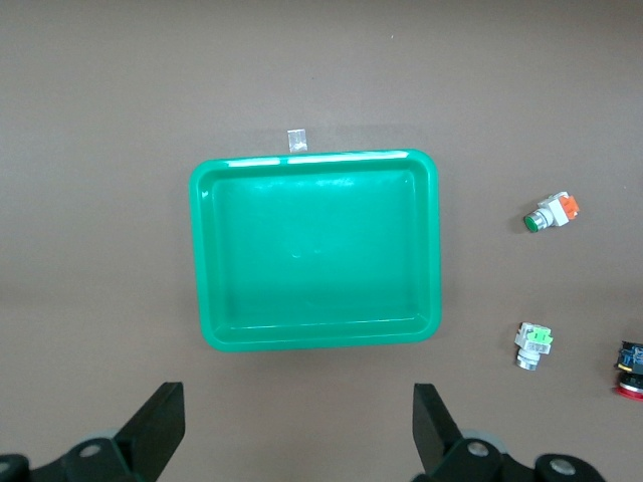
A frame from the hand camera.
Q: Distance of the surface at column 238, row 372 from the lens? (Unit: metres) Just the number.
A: 0.572
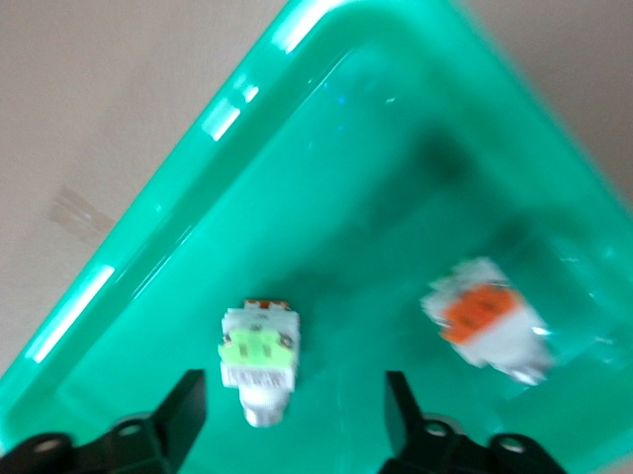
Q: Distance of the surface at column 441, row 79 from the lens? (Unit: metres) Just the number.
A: 0.146
